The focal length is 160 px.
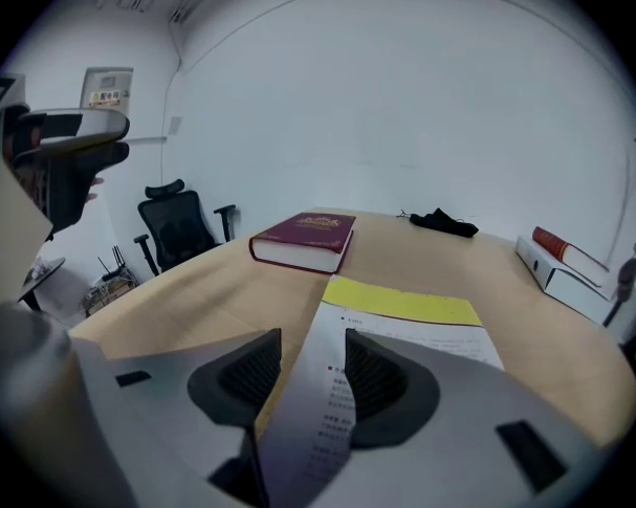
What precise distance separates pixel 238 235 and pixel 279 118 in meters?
0.822

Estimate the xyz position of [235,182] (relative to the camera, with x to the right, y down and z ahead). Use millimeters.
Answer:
(-550, -475, 925)

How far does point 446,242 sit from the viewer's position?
37.8cm

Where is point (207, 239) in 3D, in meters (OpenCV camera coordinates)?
(-0.919, -0.121, 1.158)

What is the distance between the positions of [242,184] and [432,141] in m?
1.034

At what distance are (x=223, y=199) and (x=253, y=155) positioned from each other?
1.428 feet

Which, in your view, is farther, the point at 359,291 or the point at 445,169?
the point at 445,169

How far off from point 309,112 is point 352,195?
449 mm

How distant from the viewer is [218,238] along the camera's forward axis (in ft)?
4.083

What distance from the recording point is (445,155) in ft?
1.518

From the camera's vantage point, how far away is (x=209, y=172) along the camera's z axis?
987 mm

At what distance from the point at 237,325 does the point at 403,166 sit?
73.6cm

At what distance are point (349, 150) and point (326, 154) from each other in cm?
10.8

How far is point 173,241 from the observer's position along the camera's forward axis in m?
0.969

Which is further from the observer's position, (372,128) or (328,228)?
(372,128)

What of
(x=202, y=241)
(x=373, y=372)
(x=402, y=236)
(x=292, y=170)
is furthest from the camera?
(x=202, y=241)

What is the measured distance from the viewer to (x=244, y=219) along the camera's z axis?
1.017m

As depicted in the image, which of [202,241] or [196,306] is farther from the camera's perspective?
[202,241]

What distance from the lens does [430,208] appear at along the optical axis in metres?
0.576

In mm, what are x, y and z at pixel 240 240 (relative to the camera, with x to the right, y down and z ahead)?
(-186, -32, 355)

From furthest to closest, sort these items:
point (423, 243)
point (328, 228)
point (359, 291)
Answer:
point (423, 243)
point (328, 228)
point (359, 291)

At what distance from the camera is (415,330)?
129 millimetres

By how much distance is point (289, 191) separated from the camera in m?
0.800
